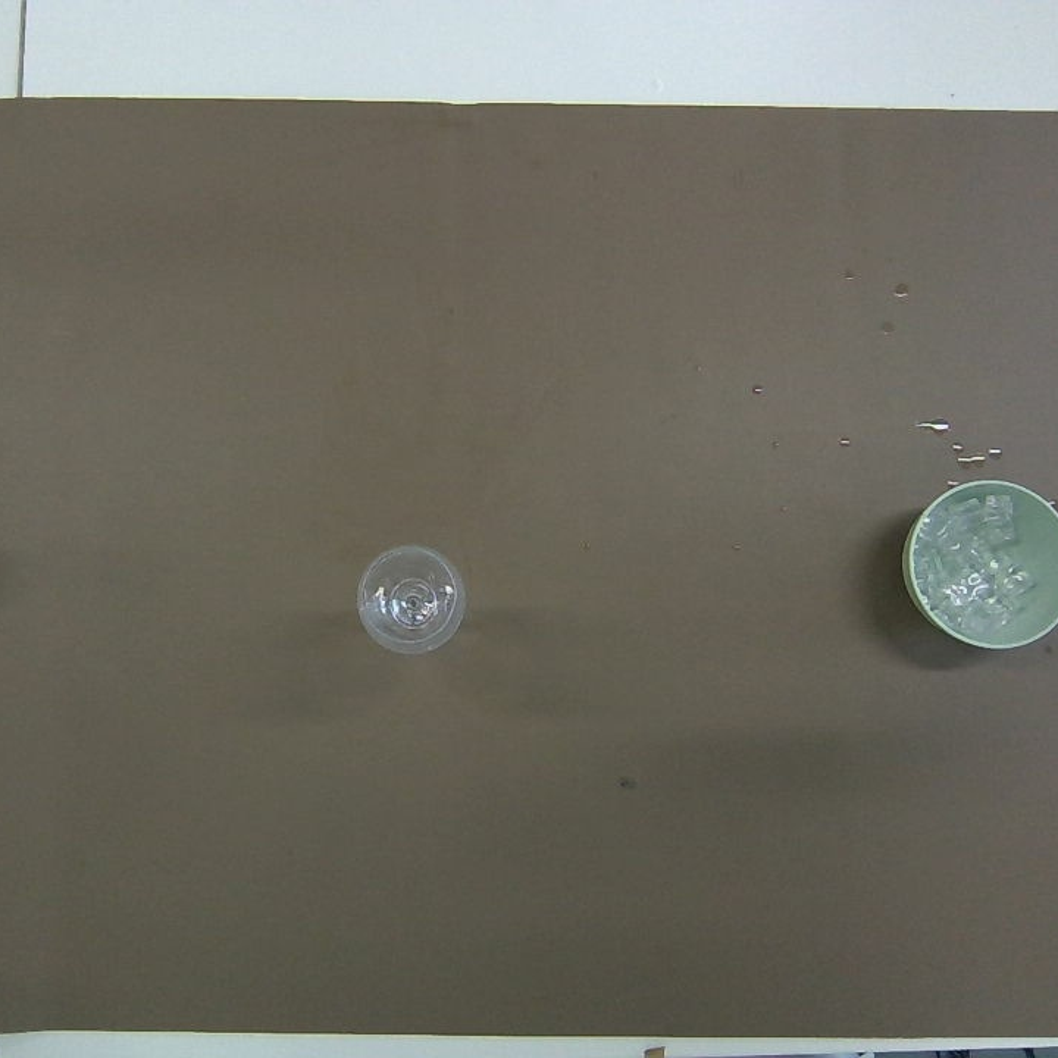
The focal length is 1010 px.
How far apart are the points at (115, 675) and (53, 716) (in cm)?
6.1
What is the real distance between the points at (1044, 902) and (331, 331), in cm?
75.7
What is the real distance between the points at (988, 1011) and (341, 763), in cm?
56.0
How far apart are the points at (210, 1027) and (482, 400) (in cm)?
56.3
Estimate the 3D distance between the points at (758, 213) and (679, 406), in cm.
18.7
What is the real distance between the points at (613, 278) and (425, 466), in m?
0.235
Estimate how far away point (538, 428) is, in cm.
86.9
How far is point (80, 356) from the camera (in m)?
0.876
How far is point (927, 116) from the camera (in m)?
0.896
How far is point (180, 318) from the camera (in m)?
0.879
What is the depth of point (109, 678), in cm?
84.4
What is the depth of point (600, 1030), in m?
0.813
